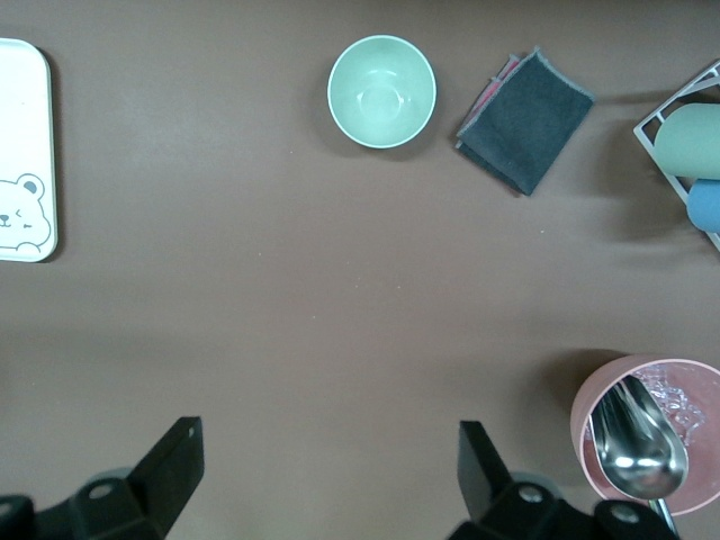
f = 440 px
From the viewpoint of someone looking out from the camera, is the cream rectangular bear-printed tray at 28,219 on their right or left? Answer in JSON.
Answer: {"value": "left"}
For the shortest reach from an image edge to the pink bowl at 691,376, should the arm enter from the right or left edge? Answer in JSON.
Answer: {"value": "right"}
